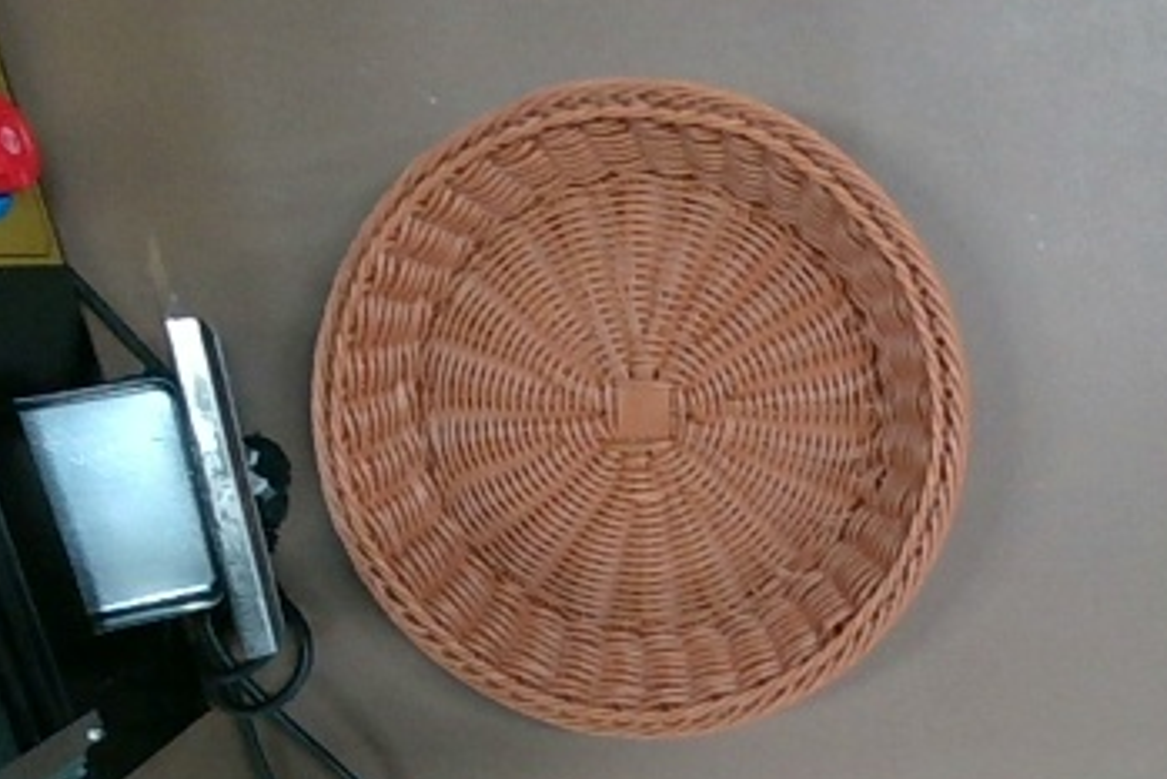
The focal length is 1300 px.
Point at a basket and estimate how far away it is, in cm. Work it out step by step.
Location: (633, 406)
Edge pixels: (315, 407), (968, 407)
Size in pixels = 968 - 315 = 653 px
True size ~ 28.8 cm
Depth = focal length * true size / size in pixels = 1300 * 28.8 / 653 = 57.3 cm
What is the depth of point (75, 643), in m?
0.557
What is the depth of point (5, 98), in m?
0.588
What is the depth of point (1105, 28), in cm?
58.6
